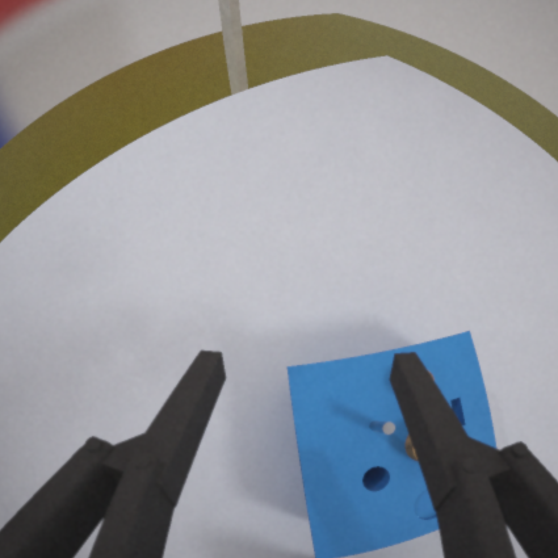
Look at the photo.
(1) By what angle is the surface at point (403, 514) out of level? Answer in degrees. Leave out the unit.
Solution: 0
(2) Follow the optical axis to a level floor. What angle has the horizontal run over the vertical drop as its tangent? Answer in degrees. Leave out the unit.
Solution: 27
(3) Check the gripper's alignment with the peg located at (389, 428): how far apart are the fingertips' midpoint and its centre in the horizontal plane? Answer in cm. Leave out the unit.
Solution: 4.3
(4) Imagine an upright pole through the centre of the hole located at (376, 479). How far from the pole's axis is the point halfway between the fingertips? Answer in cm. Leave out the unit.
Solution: 6.5
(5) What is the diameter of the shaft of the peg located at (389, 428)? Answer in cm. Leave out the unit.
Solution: 0.6
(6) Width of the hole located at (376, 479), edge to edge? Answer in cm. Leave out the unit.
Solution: 1.4
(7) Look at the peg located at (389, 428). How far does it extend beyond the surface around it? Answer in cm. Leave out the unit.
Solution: 2.5
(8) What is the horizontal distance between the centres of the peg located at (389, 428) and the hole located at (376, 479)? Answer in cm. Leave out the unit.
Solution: 2.9
